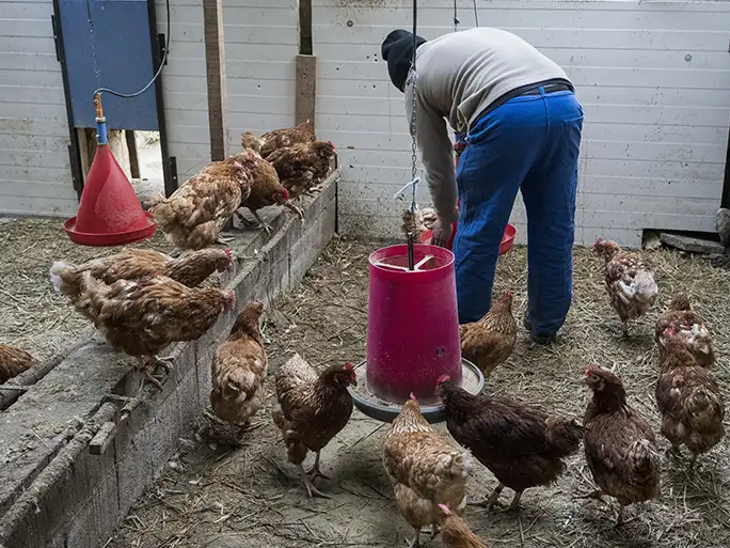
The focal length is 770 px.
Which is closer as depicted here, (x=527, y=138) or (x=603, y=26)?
(x=527, y=138)

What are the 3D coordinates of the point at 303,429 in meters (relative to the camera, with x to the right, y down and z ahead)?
(-0.30, 0.77, 3.82)

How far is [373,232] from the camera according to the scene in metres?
7.99

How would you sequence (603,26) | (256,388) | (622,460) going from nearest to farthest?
(622,460) → (256,388) → (603,26)

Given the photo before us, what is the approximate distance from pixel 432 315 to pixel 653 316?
303 centimetres

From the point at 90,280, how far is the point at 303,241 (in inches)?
118

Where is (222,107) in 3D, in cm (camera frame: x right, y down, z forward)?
(-101, -118, 548)

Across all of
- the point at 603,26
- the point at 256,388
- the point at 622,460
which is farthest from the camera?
the point at 603,26

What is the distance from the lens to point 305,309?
617 cm

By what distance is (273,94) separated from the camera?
302 inches

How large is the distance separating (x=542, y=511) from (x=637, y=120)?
4616 mm

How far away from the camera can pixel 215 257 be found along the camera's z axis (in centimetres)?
451

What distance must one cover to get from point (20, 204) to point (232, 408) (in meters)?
5.55

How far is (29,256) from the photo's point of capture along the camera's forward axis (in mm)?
7141

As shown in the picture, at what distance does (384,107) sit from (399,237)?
1327mm

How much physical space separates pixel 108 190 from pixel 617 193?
17.2ft

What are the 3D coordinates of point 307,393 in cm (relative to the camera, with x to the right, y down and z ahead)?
(-29, 60, 388)

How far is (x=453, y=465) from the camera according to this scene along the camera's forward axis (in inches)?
123

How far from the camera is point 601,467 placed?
11.2 feet

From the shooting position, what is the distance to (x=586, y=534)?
3.56m

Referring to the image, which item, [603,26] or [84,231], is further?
[603,26]

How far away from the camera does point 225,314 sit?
487 cm
